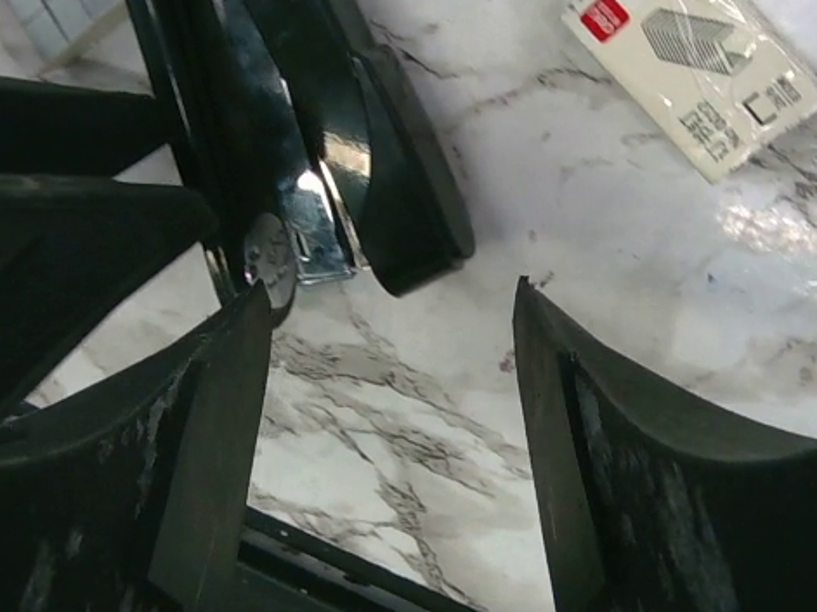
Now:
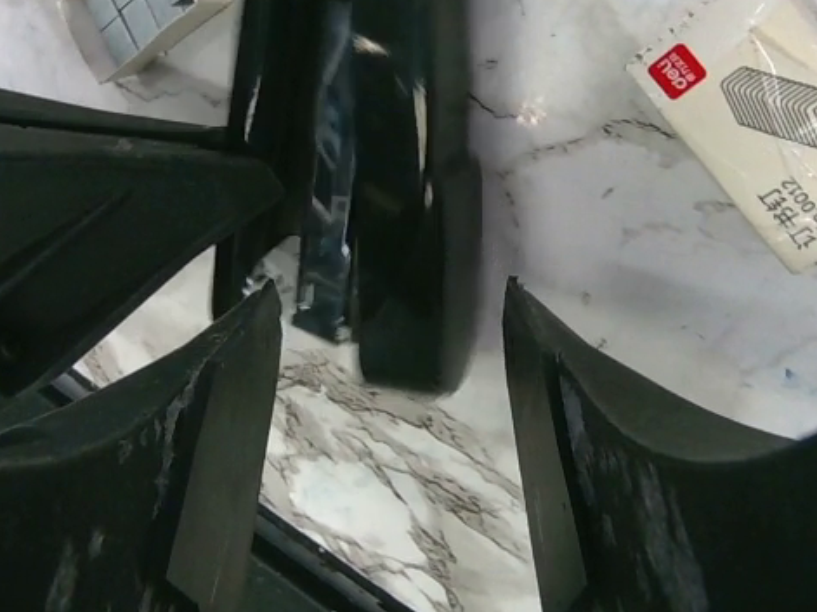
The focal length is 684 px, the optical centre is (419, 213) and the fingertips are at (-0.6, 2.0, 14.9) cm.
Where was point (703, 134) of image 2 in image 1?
[630, 70]
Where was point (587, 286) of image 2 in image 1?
[532, 225]
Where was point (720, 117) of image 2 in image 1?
[644, 54]
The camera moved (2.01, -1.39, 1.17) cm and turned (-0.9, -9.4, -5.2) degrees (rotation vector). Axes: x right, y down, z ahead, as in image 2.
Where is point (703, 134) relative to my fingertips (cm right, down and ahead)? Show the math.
In image 1: (630, 70)
Lens distortion: small
Without the rotation = (630, 70) rotated by (0.9, 9.4, 5.2) degrees = (775, 75)
Parallax in x = 775 − 703 = 72 px
Pixels from centre = 775 − 419 = 356 px
Depth = (focal length × move right − pixels from centre × move ahead) / parallax = (684 × 2.01 − 356 × 1.17) / 72 = (1374.84 − 416.52) / 72 = 958.32 / 72 = 13.3 cm
Right of the camera = (x − centre x) × depth / focal length = (703 − 419) × 13.3 / 684 = 5.5 cm
Down from the camera = (y − centre y) × depth / focal length = (134 − 213) × 13.3 / 684 = -1.5 cm
Offset = (right, down, depth) − fingertips = (5.5, -1.5, 13.3) − (-0.6, 2.0, 14.9) = (6.1, -3.5, -1.6) cm
If I closed now, would that point be between the fingertips? no
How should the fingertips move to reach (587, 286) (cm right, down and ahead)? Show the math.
In image 1: (532, 225)
Lens distortion: small
Without the rotation = (532, 225) rotated by (0.9, 9.4, 5.2) degrees = (650, 230)
Parallax in x = 650 − 587 = 63 px
Pixels from centre = 650 − 419 = 231 px
Depth = (focal length × move right − pixels from centre × move ahead) / parallax = (684 × 2.01 − 231 × 1.17) / 63 = (1374.84 − 270.27) / 63 = 1104.57 / 63 = 17.5 cm
Right of the camera = (x − centre x) × depth / focal length = (587 − 419) × 17.5 / 684 = 4.3 cm
Down from the camera = (y − centre y) × depth / focal length = (286 − 213) × 17.5 / 684 = 1.9 cm
Offset = (right, down, depth) − fingertips = (4.3, 1.9, 17.5) − (-0.6, 2.0, 14.9) = (4.9, -0.1, 2.6) cm
If I closed now, would that point be between the fingertips? no
